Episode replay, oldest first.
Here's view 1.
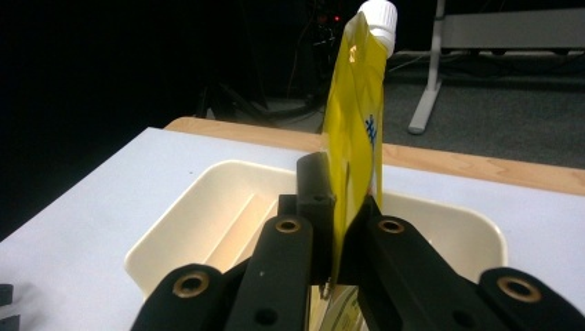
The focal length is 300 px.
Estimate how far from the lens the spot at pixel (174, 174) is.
Relative to the camera, the spot at pixel (174, 174) sits at a depth of 43.7 centimeters.

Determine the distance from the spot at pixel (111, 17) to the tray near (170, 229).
distance from the spot at pixel (111, 17) to the tray near (170, 229) is roughly 104.6 centimeters

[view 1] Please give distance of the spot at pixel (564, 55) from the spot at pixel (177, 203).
The 3D distance between the spot at pixel (564, 55) and the spot at pixel (177, 203) comes to 227.0 centimeters.

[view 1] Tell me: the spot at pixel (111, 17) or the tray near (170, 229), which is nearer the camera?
Comparing how far the spot at pixel (111, 17) and the tray near (170, 229) are from the camera, the nearer is the tray near (170, 229).

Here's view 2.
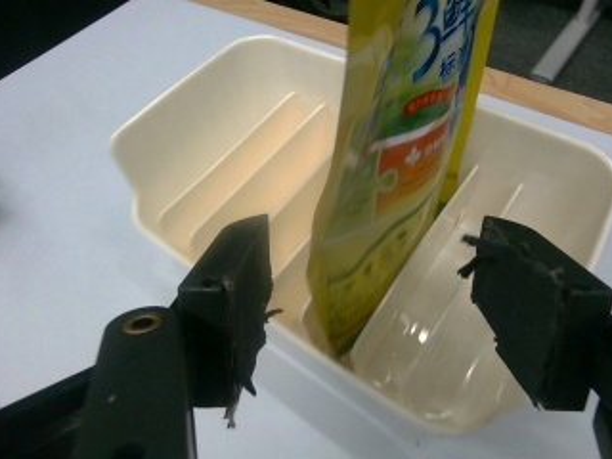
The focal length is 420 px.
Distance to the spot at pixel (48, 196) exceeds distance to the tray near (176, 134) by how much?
With the tray near (176, 134) set to zero depth, the spot at pixel (48, 196) sits at 8.3 centimeters.

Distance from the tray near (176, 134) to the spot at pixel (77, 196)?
The estimated distance from the tray near (176, 134) to the spot at pixel (77, 196) is 13.2 centimeters.

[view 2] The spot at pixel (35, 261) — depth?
The camera depth at the spot at pixel (35, 261) is 30.7 centimeters.

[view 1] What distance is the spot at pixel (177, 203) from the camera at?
The spot at pixel (177, 203) appears at a camera distance of 25.3 centimeters.

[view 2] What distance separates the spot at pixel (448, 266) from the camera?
The spot at pixel (448, 266) appears at a camera distance of 25.7 centimeters.

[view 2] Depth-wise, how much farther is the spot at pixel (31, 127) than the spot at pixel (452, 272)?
The range offset of the spot at pixel (31, 127) beyond the spot at pixel (452, 272) is 14.0 centimeters.

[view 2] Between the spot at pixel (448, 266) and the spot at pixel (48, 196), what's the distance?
Between the spot at pixel (448, 266) and the spot at pixel (48, 196), the distance is 31.0 centimeters.

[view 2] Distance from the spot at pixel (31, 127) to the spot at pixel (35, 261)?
The distance from the spot at pixel (35, 261) to the spot at pixel (31, 127) is 15.8 centimeters.

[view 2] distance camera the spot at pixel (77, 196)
The distance between the lens and the spot at pixel (77, 196) is 33.8 centimeters.

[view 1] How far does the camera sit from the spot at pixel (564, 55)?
The camera sees the spot at pixel (564, 55) at a depth of 168.5 centimeters.

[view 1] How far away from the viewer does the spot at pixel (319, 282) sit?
The range from the camera to the spot at pixel (319, 282) is 8.2 centimeters.

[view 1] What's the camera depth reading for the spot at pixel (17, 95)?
From the look of it, the spot at pixel (17, 95) is 78.1 centimeters from the camera.

